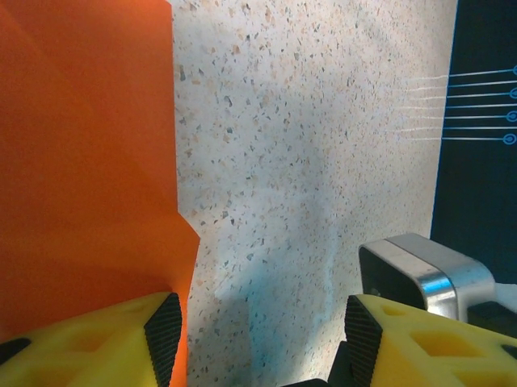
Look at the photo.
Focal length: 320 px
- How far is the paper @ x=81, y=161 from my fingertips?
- 2.5 in
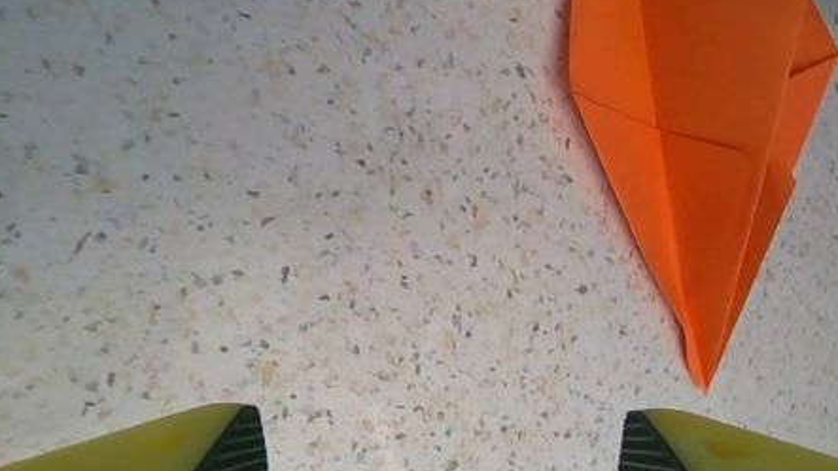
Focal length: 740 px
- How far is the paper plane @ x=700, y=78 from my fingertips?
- 7.5 in
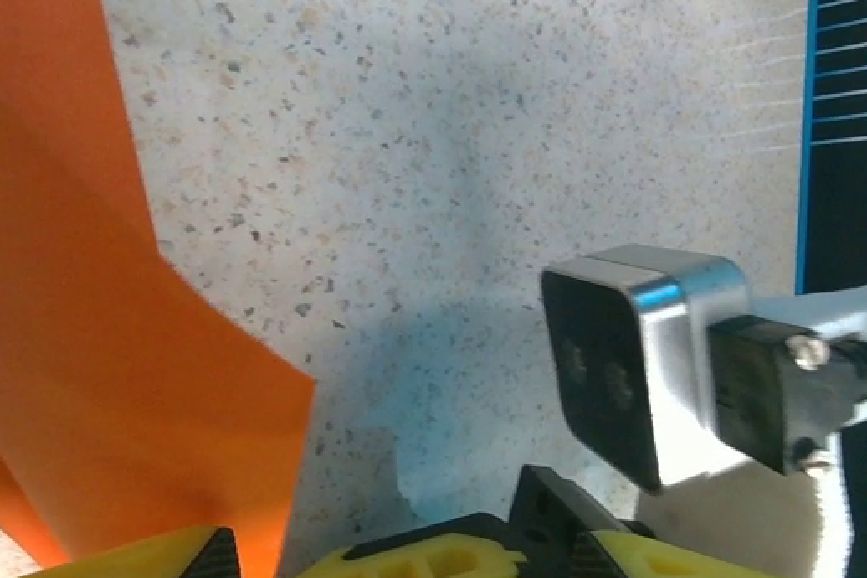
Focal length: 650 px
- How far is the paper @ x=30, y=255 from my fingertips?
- 3.0 in
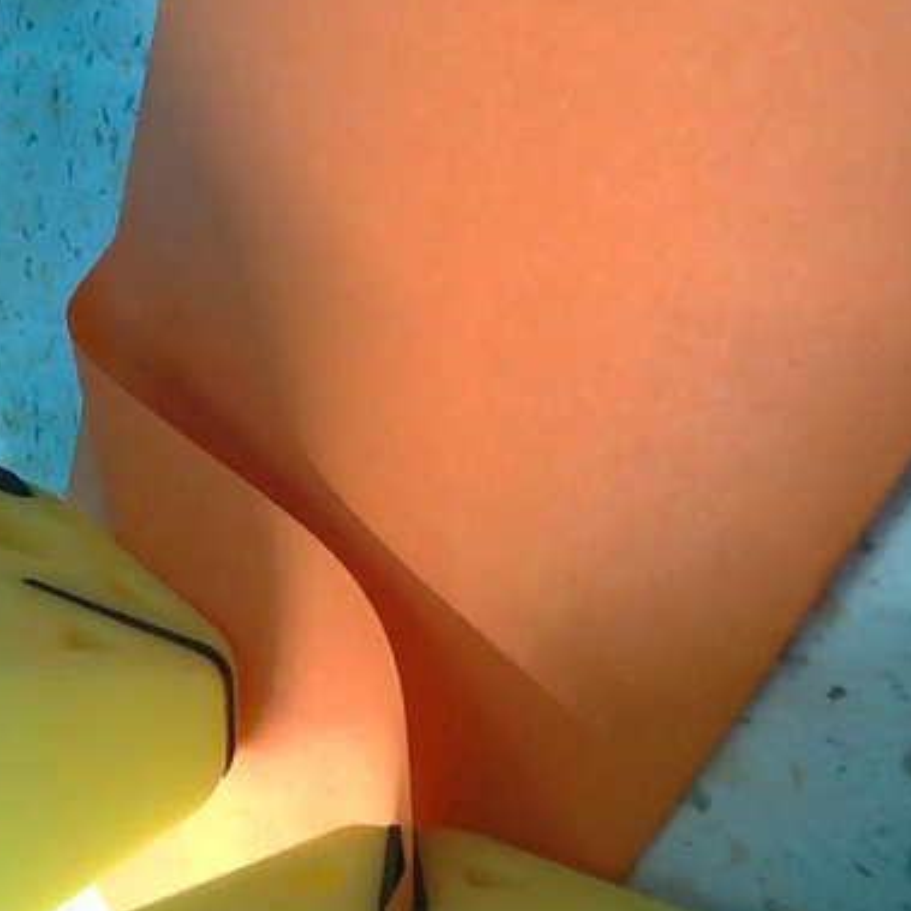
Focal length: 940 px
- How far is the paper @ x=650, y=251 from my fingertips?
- 2.5 in
